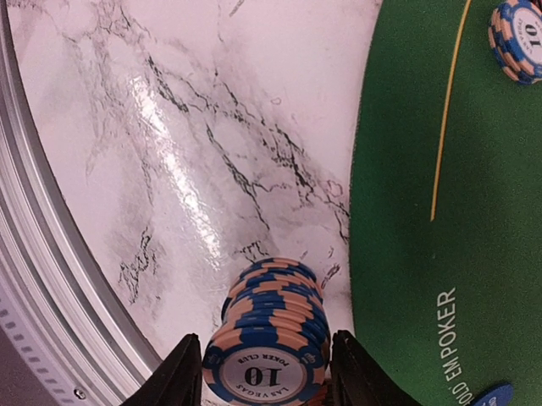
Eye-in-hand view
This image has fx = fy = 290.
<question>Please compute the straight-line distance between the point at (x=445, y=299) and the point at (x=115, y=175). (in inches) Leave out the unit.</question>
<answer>6.4</answer>
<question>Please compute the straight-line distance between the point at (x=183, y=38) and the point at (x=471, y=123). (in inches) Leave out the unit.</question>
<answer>5.0</answer>
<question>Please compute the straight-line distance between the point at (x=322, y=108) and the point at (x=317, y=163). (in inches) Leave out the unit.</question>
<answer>0.8</answer>
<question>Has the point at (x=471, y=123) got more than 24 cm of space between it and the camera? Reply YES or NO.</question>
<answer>NO.</answer>
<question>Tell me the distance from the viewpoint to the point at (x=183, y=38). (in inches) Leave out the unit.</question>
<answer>4.1</answer>
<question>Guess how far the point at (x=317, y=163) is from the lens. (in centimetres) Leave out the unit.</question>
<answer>11.0</answer>
